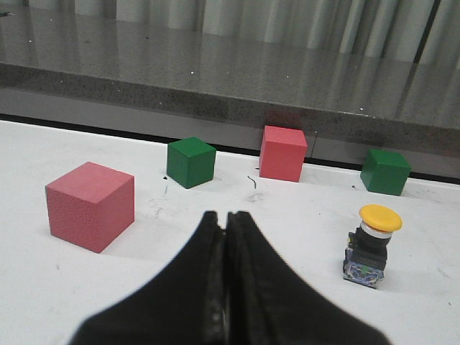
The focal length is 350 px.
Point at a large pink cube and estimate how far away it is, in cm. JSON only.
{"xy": [90, 200], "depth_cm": 32.1}
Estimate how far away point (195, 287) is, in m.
0.072
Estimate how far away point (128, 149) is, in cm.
54.6
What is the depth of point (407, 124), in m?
0.539
